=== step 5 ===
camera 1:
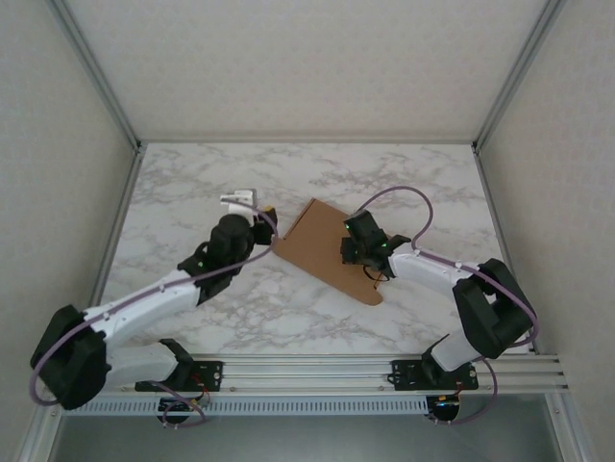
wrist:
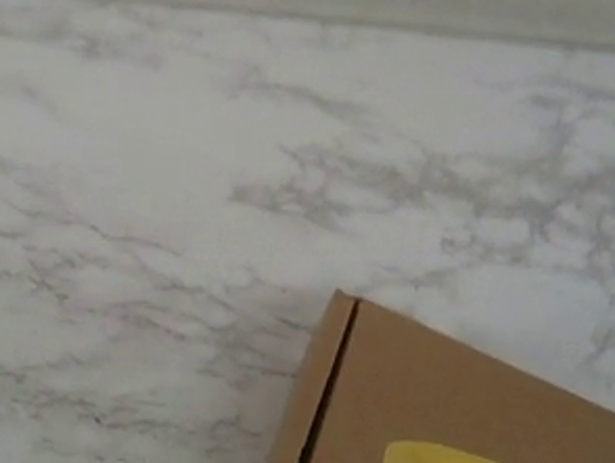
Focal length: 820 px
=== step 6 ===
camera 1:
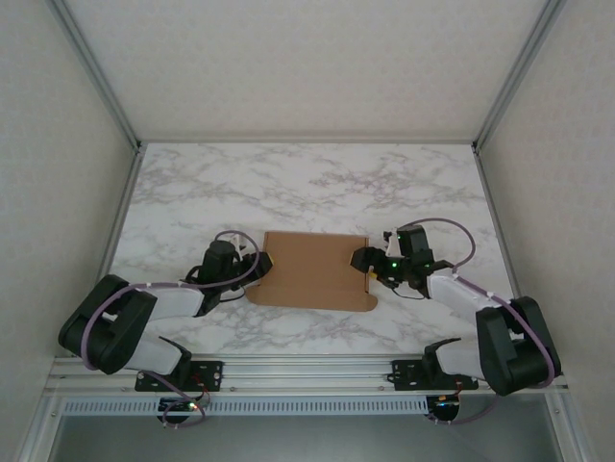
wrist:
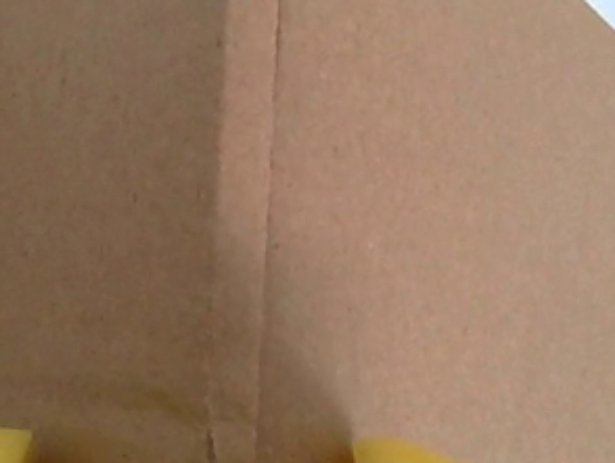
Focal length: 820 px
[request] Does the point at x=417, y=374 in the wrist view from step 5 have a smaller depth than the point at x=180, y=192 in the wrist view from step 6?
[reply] No
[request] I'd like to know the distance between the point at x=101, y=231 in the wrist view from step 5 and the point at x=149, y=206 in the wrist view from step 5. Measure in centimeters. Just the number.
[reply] 3.1
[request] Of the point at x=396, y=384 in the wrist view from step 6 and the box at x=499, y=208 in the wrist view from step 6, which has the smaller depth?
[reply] point at x=396, y=384 in the wrist view from step 6
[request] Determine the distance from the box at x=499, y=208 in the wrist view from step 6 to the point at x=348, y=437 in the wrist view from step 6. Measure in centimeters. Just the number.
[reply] 4.7
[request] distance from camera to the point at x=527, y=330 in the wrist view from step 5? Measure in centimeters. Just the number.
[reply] 43.3
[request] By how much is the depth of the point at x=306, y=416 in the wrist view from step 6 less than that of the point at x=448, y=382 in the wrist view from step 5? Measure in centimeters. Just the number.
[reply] 23.2
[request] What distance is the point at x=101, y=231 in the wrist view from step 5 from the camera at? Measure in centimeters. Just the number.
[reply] 38.2
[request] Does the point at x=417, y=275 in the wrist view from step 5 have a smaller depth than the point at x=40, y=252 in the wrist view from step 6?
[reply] No
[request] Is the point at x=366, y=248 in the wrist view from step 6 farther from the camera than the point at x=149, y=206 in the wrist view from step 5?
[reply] No
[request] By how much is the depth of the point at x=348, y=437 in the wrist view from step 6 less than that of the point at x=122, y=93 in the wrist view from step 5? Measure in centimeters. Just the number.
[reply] 36.3
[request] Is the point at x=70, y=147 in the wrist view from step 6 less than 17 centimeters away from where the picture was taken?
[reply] Yes
